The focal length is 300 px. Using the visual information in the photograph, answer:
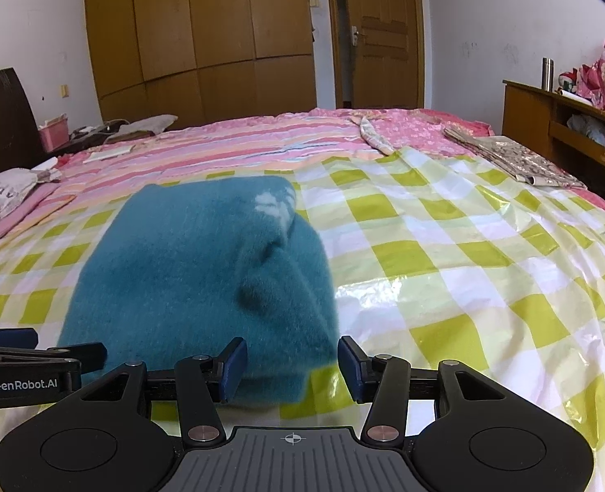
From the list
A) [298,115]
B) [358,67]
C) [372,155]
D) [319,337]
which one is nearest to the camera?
[319,337]

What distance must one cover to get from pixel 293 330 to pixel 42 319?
12.44 inches

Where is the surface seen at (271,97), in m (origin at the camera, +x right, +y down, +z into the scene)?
(-0.216, -1.086, 2.047)

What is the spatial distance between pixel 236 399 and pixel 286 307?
74 mm

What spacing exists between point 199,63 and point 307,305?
2.243 m

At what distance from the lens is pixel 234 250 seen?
217 mm

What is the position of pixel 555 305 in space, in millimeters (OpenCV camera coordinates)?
(255, 52, 224)

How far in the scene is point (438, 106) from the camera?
8.394ft

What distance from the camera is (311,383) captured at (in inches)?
7.88

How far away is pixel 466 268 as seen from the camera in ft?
0.929

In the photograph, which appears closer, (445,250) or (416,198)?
(445,250)

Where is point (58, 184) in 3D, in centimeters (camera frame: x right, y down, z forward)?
(-79.5, -22.1, 75.6)

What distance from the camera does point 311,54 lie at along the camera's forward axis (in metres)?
1.912

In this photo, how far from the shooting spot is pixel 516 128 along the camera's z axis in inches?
45.06

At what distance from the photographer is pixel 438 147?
68.9 centimetres

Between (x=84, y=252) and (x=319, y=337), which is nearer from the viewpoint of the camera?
(x=319, y=337)

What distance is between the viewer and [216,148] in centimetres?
76.8

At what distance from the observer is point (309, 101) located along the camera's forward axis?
6.918ft

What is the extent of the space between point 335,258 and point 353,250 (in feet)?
0.076

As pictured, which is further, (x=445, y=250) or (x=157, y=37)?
(x=157, y=37)

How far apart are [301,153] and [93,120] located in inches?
81.29

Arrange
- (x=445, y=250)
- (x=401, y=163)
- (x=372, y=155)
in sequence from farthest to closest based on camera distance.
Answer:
(x=372, y=155) > (x=401, y=163) > (x=445, y=250)

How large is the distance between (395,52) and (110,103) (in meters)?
2.438
